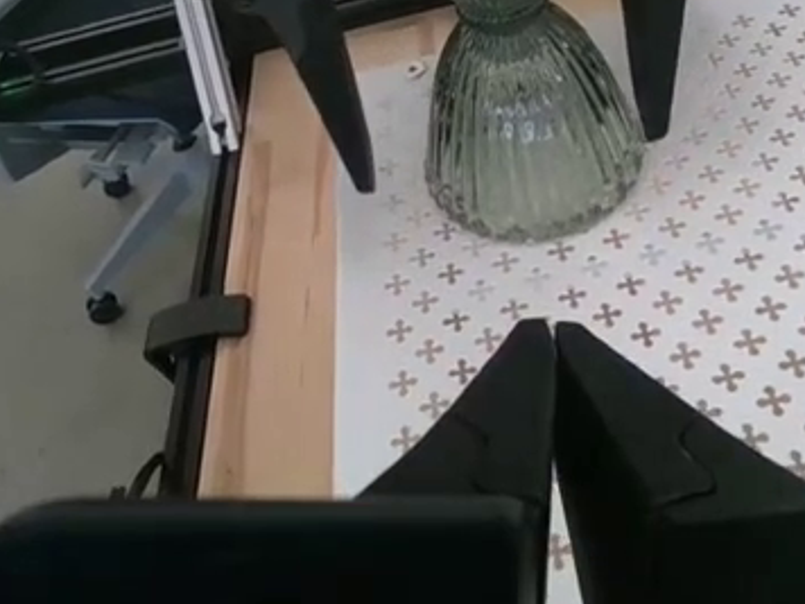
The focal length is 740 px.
As shown by the wrist cam, the gripper reaches the grey-green bell-shaped holder at (x=527, y=64) in aim by moving up.
Moving straight along its axis, the tool tip reaches the level of the grey-green bell-shaped holder at (x=527, y=64) after 0.097 m.
